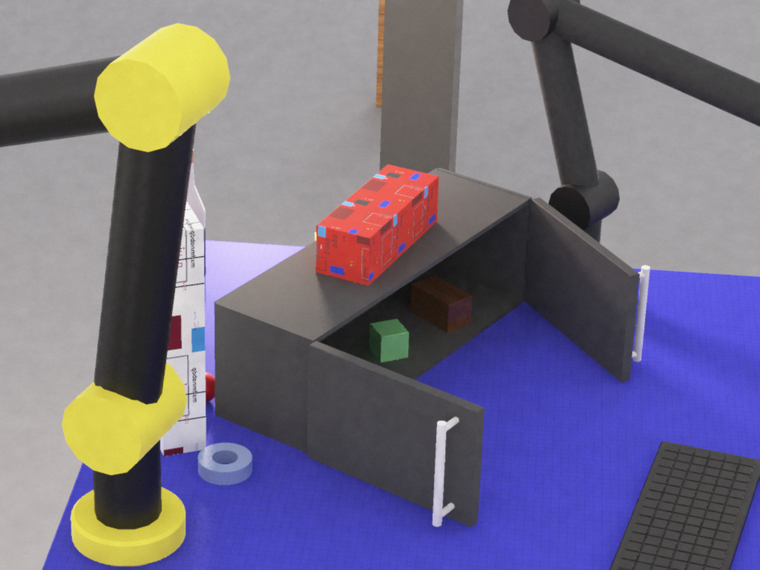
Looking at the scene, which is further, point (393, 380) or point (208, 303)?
point (208, 303)

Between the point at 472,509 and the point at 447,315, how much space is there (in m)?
0.461

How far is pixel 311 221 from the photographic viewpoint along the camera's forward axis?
5280mm

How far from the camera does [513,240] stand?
3.101 m

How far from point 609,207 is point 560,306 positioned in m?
0.162

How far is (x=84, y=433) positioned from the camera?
2.493m

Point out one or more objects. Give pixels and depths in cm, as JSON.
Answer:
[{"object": "block", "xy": [441, 303], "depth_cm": 303.2}]

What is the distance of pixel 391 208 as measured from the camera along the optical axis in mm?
2868

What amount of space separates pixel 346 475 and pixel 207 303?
1.550ft

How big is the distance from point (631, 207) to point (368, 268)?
8.738ft

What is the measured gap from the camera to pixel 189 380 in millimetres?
2722

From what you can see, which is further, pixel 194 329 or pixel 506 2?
pixel 506 2

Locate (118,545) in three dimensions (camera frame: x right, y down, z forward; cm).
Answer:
(-29.8, 29.7, 253.6)

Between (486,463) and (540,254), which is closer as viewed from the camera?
(486,463)

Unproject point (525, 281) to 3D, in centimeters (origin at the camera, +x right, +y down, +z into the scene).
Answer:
(20.4, -0.5, 312.2)

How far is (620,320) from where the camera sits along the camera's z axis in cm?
291.5

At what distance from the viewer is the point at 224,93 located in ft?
7.699

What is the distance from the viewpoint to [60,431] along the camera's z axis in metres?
4.429
